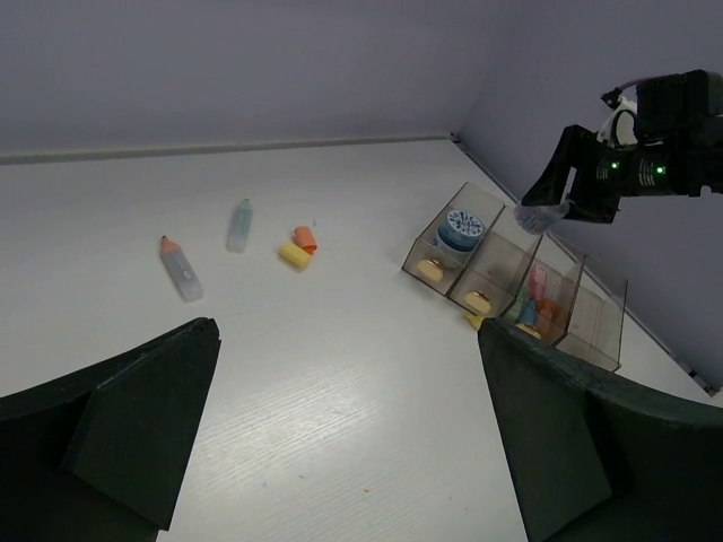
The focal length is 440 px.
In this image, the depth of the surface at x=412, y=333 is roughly fifty-eight centimetres.
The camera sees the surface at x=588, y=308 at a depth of seventy-four centimetres.
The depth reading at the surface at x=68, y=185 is fifty-seven centimetres.
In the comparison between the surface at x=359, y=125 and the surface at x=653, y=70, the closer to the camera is the surface at x=653, y=70.
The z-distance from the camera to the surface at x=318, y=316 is fifty-six centimetres.
